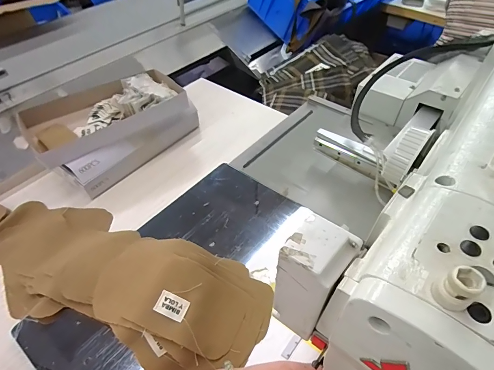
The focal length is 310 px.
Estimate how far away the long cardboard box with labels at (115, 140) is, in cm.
68.2
